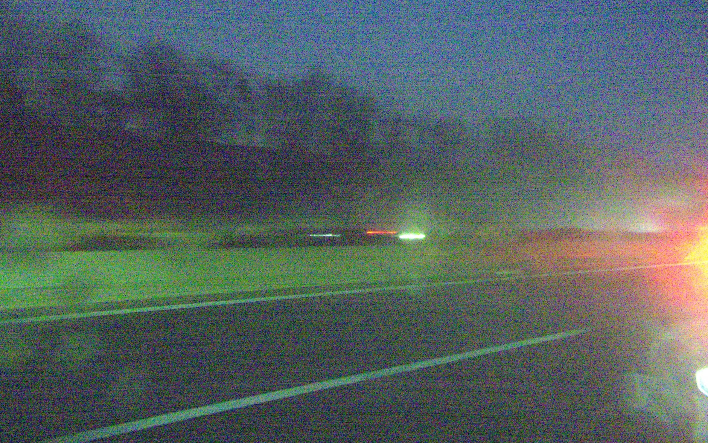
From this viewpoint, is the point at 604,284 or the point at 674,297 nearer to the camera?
the point at 674,297

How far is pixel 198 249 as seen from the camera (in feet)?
26.0

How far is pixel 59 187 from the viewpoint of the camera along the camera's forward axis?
97.3 feet

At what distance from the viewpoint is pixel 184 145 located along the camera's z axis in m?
45.2

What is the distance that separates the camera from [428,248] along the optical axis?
433 inches

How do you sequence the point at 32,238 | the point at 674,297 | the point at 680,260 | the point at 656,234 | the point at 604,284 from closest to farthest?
1. the point at 32,238
2. the point at 674,297
3. the point at 604,284
4. the point at 680,260
5. the point at 656,234

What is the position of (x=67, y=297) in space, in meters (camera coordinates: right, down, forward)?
(-5.14, 1.31, 6.65)

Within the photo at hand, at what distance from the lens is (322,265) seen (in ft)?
30.3

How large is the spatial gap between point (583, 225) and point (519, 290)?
36.8 feet

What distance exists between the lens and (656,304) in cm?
728

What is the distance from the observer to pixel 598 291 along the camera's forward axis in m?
8.38

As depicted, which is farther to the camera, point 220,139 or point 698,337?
point 220,139

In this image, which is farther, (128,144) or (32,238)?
(128,144)

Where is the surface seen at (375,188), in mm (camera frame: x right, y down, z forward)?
(2443, -3653, 42857)

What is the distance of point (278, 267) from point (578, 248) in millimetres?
12201

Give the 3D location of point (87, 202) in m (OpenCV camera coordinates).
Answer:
(-21.54, -1.51, 30.05)

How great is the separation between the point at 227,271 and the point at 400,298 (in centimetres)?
383

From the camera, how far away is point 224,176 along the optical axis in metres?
35.7

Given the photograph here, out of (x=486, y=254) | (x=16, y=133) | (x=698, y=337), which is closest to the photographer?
(x=698, y=337)

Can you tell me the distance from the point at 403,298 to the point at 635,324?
12.3 feet

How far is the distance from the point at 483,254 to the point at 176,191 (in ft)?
98.2

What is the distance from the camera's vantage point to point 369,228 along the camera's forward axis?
37.3 ft

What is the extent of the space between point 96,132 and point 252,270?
1706 inches
